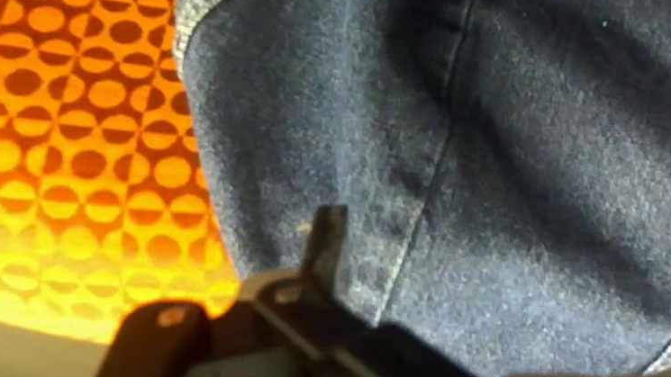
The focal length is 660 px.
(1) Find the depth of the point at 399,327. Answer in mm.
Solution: 101mm.
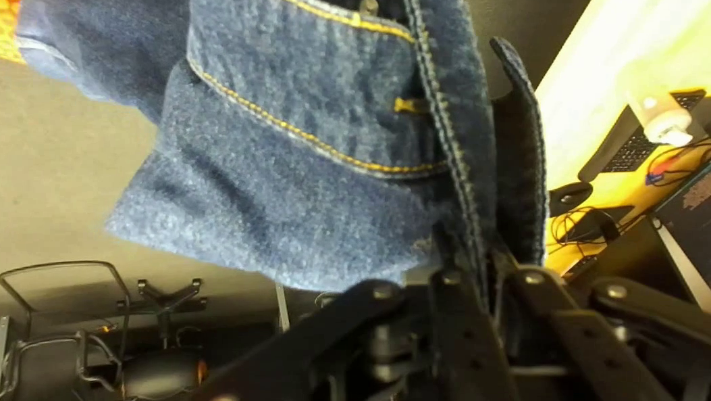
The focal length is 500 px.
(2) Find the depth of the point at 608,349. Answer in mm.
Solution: 92mm.
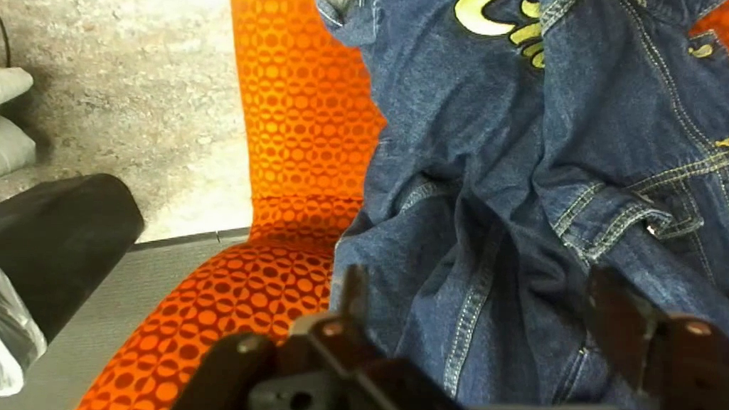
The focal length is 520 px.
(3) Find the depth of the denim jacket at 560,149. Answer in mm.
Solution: 366mm.
